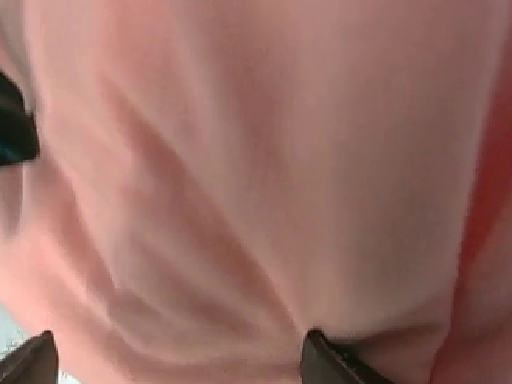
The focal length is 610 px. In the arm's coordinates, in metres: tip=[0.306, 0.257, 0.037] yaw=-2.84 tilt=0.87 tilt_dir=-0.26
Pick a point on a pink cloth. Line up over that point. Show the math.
Pink cloth: pixel (344, 114)
Spot straight below the gripper: (216, 331)
Error right in the picture ~ 0.028 m
Error up in the picture ~ 0.059 m
Picture right, in the arm's axes = (cos(yaw), sin(yaw)) = (cos(-2.84), sin(-2.84)) = (-0.955, -0.297)
Picture up, in the arm's axes = (-sin(yaw), cos(yaw)) = (0.297, -0.955)
Move = error right * picture right + error up * picture up = 0.028 * (-0.955, -0.297) + 0.059 * (0.297, -0.955) = (-0.009, -0.065) m
New position = tip + move = (0.306, 0.257) + (-0.009, -0.065) = (0.297, 0.192) m
Distance to move = sqrt((-0.009)**2 + (-0.065)**2) = 0.066 m
Lined up before the move (within 0.02 m)? 0.066 >= 0.02, so no
